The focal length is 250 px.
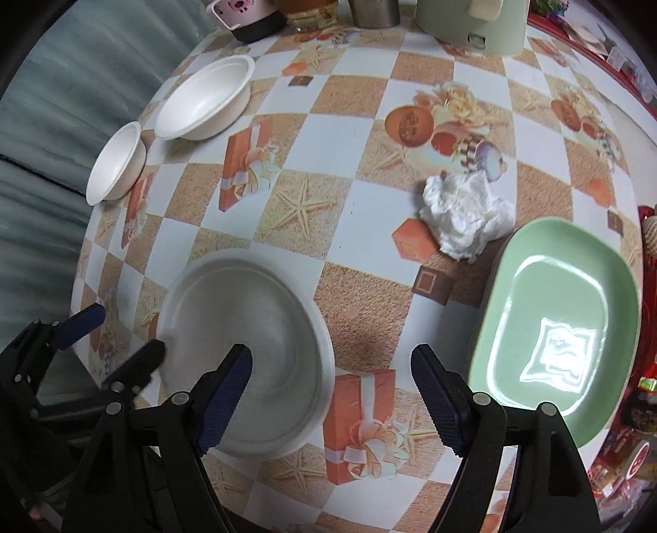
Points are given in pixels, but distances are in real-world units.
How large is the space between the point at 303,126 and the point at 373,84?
84mm

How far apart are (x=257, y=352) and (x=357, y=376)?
2.91 inches

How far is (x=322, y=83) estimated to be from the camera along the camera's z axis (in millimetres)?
203

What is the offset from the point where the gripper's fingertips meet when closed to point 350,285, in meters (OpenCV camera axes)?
(0.012, -0.033, 0.039)

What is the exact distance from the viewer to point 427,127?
171 millimetres

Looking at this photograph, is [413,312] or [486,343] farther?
[413,312]

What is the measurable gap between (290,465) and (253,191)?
227 millimetres

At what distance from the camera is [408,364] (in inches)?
5.99

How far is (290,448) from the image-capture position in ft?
0.386

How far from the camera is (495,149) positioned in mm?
156

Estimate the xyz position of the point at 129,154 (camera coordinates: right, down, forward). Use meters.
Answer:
(-0.246, -0.154, 0.207)

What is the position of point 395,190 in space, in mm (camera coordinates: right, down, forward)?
(46, -64, 170)

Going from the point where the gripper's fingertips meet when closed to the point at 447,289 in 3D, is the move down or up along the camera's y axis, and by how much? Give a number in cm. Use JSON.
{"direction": "up", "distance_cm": 3.1}

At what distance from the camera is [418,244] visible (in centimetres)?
16.2

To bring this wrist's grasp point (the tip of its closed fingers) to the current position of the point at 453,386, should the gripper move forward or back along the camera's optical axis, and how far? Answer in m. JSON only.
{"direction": "back", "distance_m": 0.051}

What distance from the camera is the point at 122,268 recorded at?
0.764 feet

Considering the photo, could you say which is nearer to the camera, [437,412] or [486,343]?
[437,412]

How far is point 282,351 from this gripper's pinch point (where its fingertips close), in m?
0.058

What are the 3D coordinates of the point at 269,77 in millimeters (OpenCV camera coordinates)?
(-74, -242, 223)

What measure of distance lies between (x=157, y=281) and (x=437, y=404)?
25.5 centimetres

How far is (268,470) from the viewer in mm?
161

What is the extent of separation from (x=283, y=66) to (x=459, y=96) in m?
0.207

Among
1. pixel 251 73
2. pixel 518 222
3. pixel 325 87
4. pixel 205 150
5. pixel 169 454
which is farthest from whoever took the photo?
pixel 205 150

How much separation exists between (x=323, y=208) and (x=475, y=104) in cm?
17.9

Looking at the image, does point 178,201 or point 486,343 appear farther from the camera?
point 178,201

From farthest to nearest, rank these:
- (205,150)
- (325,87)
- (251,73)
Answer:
(205,150), (325,87), (251,73)

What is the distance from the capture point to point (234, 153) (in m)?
0.211
